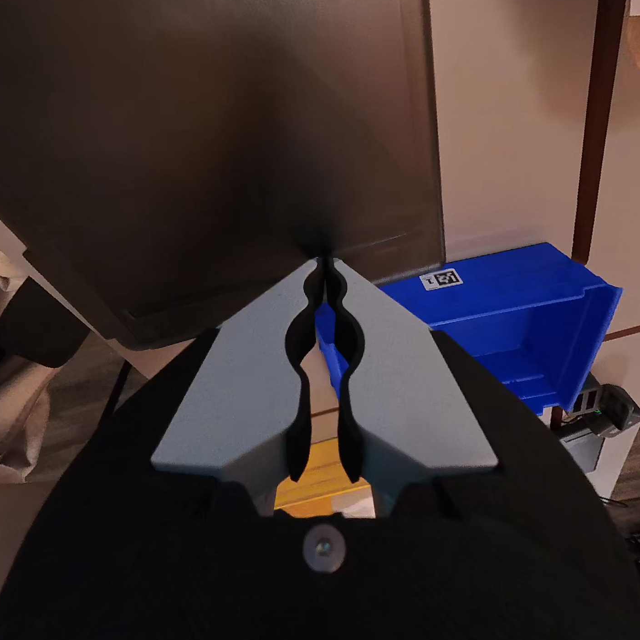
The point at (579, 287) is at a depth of 345 millimetres.
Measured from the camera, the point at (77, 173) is 122 millimetres away.
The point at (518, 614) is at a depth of 47 millimetres.
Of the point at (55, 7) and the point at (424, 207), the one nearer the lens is the point at (55, 7).
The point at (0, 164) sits 118 millimetres from the camera.
